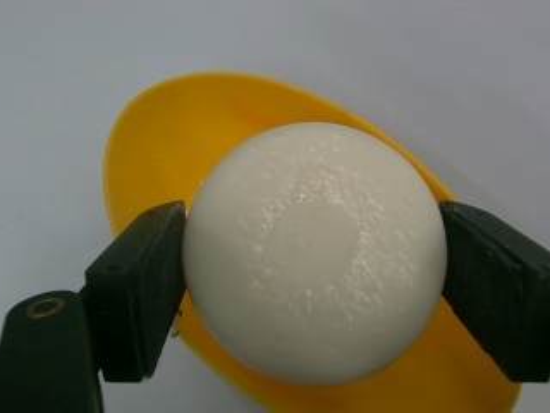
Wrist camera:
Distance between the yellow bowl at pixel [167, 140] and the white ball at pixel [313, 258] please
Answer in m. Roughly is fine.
0.07m
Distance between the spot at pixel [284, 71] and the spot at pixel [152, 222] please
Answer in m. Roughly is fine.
0.11m
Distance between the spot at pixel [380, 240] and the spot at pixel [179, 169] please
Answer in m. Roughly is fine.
0.07m
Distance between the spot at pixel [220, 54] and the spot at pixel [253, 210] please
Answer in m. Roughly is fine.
0.13m
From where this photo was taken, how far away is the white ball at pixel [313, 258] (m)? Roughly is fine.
0.07m
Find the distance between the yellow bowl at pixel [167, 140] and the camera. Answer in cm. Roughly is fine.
12cm
